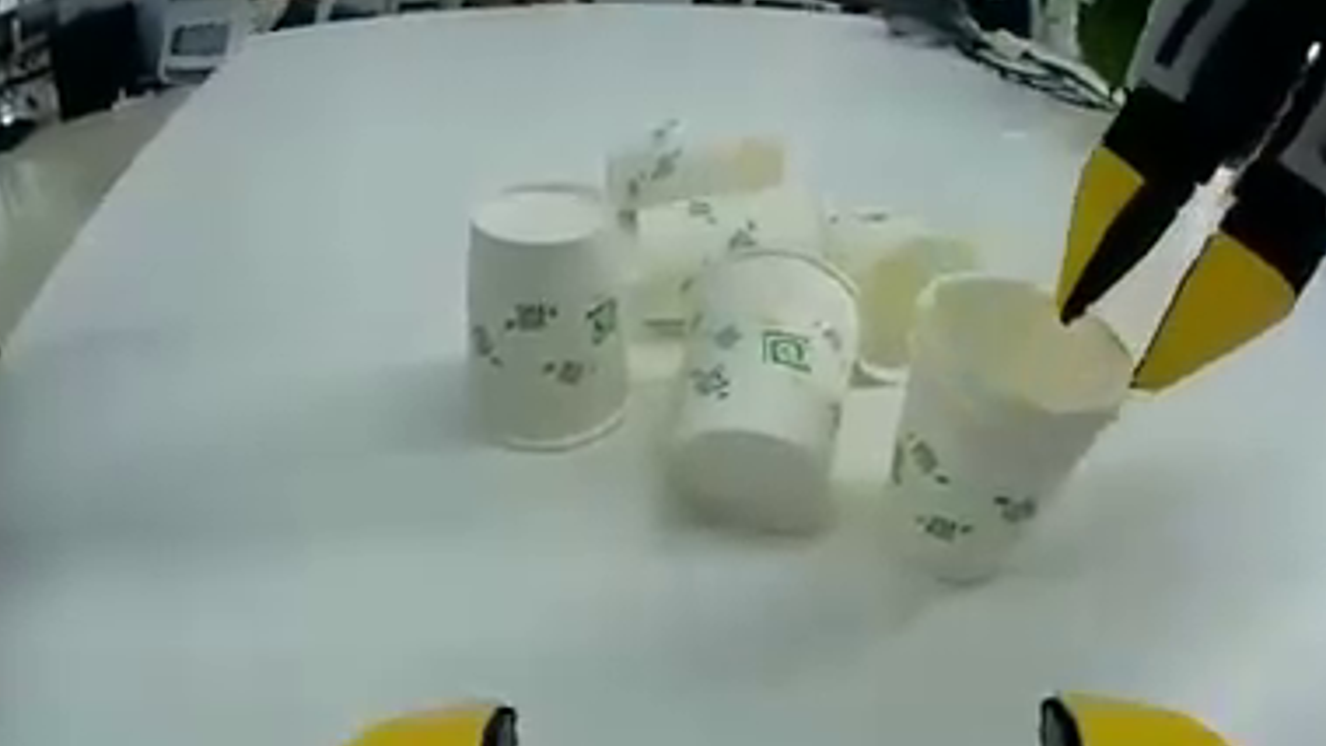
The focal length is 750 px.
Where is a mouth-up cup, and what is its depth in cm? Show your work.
Pixel: (666, 166)
Edge pixels: (608, 176), (780, 143)
Span in pixels = √((780 - 608)² + (176 - 143)²) = 175 px
Physical span ≈ 10.1 cm
Depth = focal length · physical span / span in pixels = 750 · 10.1 / 175 = 43.3 cm
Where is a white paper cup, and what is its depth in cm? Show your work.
Pixel: (551, 376)
Edge pixels: (549, 187), (549, 446)
Span in pixels = 446 - 187 = 259 px
Physical span ≈ 9.8 cm
Depth = focal length · physical span / span in pixels = 750 · 9.8 / 259 = 28.4 cm
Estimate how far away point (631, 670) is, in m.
0.209
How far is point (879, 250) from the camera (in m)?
0.320
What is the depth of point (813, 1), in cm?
272.4
